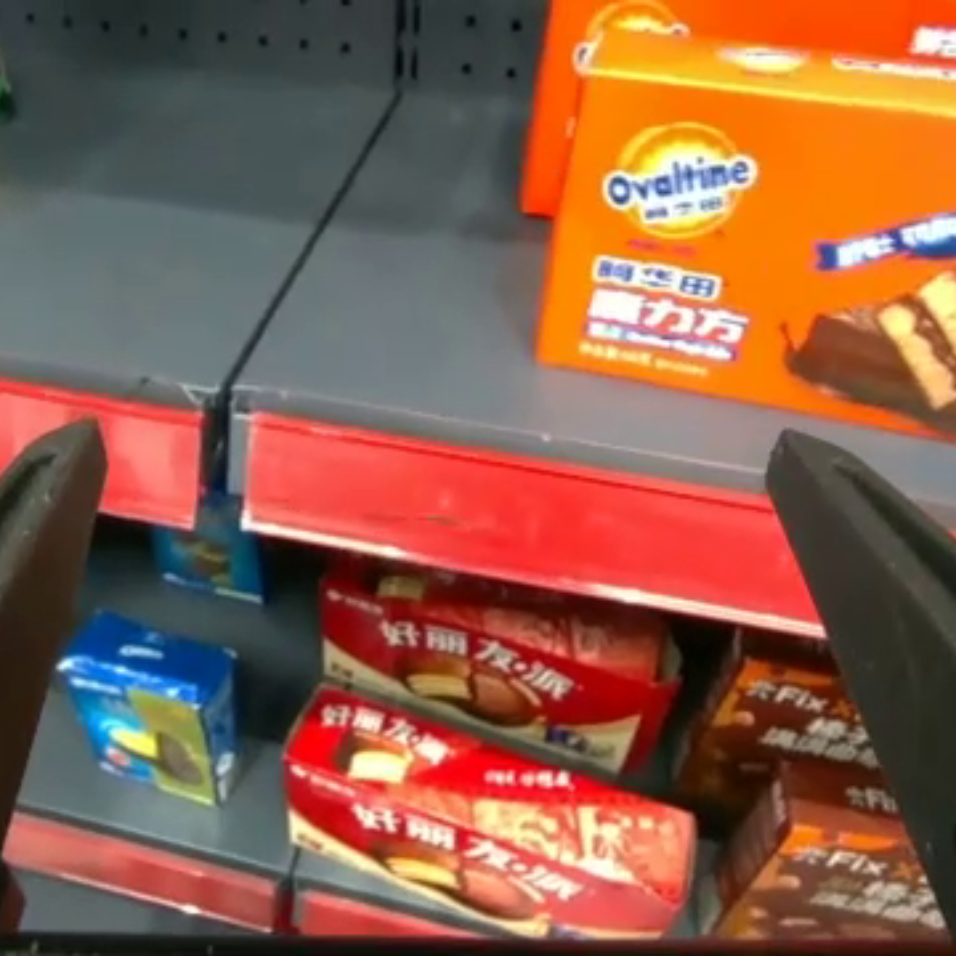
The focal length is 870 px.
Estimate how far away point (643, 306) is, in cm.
28.5
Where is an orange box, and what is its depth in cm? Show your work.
Pixel: (848, 219)
Edge pixels: (869, 422), (921, 65)
Span in pixels = √((921 − 869)² + (422 − 65)²) = 361 px
Real span ≈ 10.8 cm
Depth = focal length × real span ÷ span in pixels = 870 × 10.8 ÷ 361 = 26.0 cm
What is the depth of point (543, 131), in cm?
36.8
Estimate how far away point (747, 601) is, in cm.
27.1
